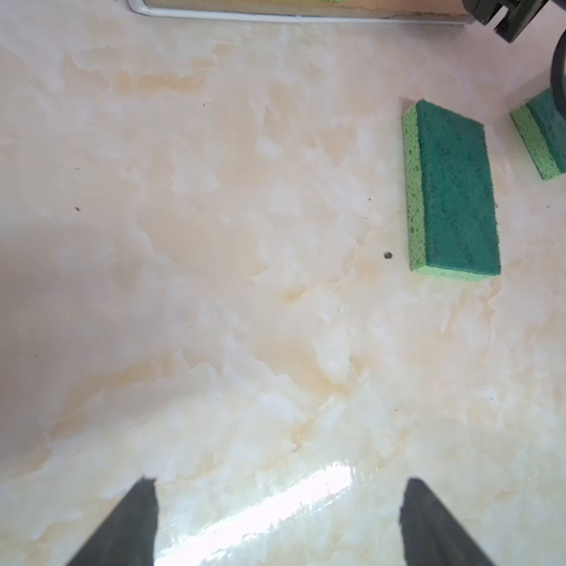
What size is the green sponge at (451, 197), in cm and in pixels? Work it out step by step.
Physical size ≈ 11.8 cm
Edges: (446, 109), (456, 277)
Size in the image = √((456 − 446)² + (277 − 109)²) = 168 px
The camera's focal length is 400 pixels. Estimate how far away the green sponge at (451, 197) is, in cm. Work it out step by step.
Depth = focal length × physical size / size in the image = 400 × 11.8 / 168 = 28.1 cm
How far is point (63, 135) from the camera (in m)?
0.191
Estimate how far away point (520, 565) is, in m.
0.274
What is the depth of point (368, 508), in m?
0.230
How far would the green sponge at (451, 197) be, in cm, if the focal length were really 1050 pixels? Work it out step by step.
Depth = focal length × physical size / size in the image = 1050 × 11.8 / 168 = 73.8 cm
